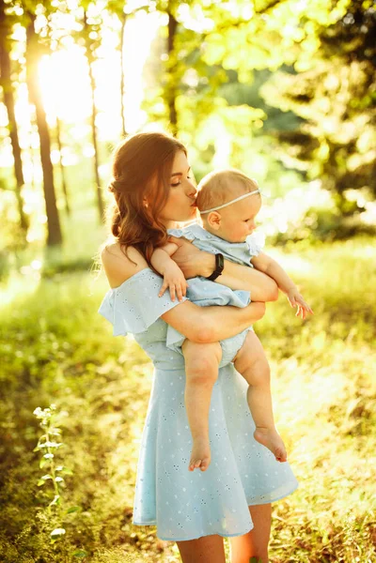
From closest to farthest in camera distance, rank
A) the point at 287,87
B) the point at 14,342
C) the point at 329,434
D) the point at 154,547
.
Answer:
the point at 154,547, the point at 329,434, the point at 14,342, the point at 287,87

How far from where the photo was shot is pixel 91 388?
17.8ft

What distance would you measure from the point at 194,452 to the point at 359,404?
258 cm

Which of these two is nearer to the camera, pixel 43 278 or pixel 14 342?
pixel 14 342

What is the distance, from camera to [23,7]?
309cm

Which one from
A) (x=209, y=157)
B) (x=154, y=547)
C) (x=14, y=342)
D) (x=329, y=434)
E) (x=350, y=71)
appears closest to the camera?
(x=154, y=547)

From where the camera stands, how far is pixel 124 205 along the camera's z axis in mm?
2264

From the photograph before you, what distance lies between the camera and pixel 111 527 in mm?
3244

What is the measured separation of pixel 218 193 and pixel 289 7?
476 cm

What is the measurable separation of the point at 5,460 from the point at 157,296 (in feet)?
9.74

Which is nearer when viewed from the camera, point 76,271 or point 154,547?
point 154,547

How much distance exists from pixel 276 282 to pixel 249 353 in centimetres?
38

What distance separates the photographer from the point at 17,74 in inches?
149

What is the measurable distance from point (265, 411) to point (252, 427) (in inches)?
7.0

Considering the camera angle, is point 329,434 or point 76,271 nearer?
point 329,434

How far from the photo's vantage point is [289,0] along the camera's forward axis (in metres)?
5.87

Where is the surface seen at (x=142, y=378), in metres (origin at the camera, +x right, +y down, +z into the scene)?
(-0.46, 0.99, 5.41)

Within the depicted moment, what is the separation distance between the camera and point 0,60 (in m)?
6.48

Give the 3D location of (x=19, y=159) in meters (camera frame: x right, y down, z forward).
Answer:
(-5.13, -3.70, 16.14)

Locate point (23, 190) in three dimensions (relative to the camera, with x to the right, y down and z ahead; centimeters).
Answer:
(-485, -266, 1560)

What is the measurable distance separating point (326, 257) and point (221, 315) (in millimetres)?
7484

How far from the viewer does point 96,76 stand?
16.2 m

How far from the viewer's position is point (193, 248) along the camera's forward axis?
2.25 metres
